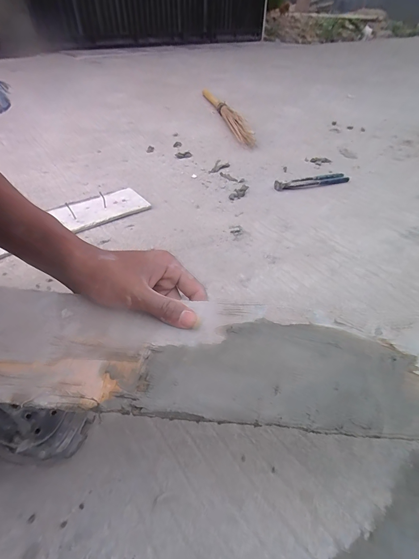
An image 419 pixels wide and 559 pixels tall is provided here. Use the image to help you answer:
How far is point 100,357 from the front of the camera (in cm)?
25.8

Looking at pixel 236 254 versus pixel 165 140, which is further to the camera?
pixel 165 140

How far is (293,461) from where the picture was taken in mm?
323

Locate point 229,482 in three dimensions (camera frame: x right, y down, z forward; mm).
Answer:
(21, 210, 310)

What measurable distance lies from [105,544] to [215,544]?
9.9cm

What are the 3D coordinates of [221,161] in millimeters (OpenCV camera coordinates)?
(37, -372, 949)

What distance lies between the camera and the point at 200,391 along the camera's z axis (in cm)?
24.9

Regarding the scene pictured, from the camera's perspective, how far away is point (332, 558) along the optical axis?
26.7 cm

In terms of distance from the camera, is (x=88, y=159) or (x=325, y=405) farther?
(x=88, y=159)

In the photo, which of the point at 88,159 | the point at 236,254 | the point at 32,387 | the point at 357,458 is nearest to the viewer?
the point at 32,387

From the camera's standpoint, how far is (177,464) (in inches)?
12.70

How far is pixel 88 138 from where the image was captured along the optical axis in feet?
3.629

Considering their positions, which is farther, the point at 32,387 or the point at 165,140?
the point at 165,140

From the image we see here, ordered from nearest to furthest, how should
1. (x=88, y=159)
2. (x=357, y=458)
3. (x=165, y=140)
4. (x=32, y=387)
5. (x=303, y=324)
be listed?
(x=32, y=387), (x=303, y=324), (x=357, y=458), (x=88, y=159), (x=165, y=140)

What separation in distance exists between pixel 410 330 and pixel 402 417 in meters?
0.090

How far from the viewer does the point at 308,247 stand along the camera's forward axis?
62.8 cm

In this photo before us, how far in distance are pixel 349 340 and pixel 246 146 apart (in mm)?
922

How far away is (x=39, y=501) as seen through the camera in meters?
0.296

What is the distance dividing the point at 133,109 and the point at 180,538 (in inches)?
61.38

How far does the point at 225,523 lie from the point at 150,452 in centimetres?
10.1

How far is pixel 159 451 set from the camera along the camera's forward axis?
0.332 meters

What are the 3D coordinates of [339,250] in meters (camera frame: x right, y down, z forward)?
(0.271, -0.061, 0.626)

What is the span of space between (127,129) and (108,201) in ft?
2.019
